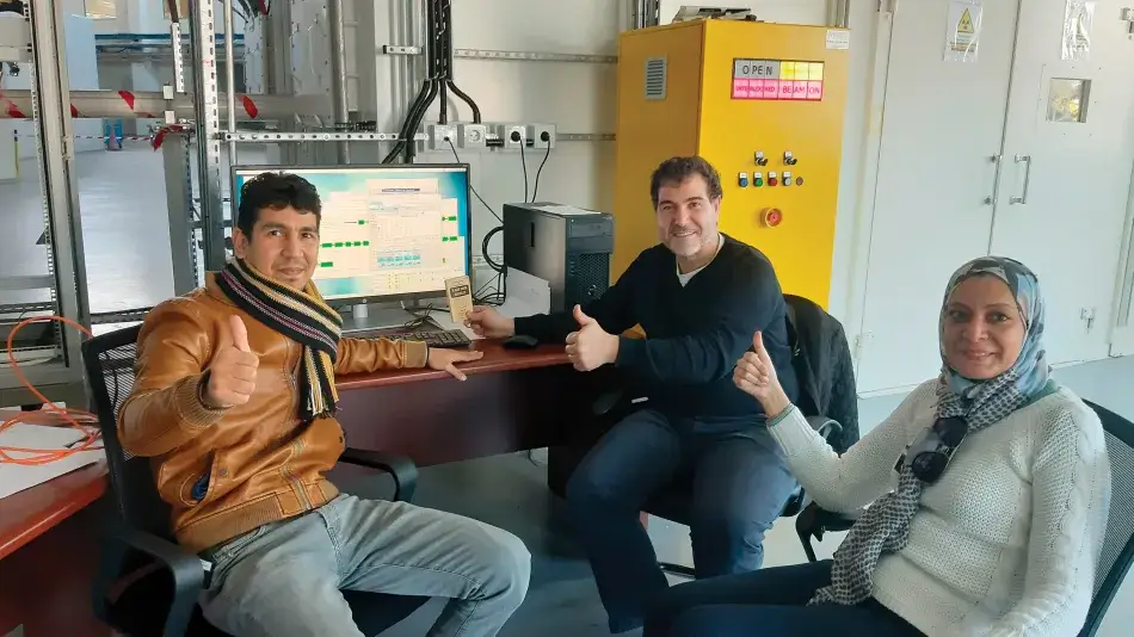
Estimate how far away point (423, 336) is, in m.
2.273
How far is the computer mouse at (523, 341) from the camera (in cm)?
231.6
